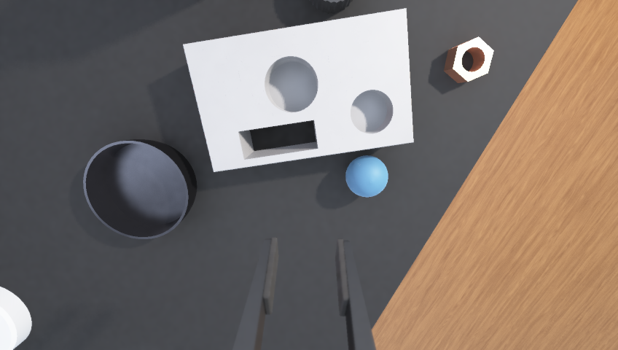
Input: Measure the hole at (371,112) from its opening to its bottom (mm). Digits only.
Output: 18
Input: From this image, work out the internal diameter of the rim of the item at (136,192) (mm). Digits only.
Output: 90
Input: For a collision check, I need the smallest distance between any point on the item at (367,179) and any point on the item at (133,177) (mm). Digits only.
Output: 147
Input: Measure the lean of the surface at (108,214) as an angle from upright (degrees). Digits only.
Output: 3
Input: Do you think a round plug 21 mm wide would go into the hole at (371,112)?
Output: yes
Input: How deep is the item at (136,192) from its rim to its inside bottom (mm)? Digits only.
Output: 24
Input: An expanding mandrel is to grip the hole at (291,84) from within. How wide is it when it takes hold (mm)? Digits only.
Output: 43
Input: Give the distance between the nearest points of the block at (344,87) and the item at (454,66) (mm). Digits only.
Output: 48
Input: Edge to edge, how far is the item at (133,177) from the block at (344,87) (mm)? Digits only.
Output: 33
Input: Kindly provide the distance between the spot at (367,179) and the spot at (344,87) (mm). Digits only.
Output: 82
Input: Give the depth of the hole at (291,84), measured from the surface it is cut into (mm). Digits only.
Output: 27
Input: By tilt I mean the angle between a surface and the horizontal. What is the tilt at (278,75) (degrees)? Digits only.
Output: 1
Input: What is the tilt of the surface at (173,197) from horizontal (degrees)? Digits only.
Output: 0
